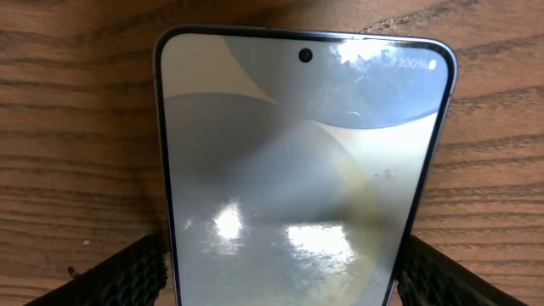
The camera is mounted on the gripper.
Can you tell how far the phone at column 297, row 145 is from the camera, in cm?
7.8

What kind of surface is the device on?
A brown wood-grain surface

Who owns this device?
The photo can't tell me who owns it.

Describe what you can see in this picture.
A smartphone with a pale circle-pattern wallpaper and bright light reflections on its screen is on a brown wood-grain surface, with black gripper fingers on either side of it.

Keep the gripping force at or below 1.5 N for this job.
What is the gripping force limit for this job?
1.5 N

Quick one: the point at column 439, row 99 or the point at column 214, row 286, which is farther out from the camera?
point at column 214, row 286

what is distance of the point at column 73, row 16 to the camera
Give it in cm.
7.4

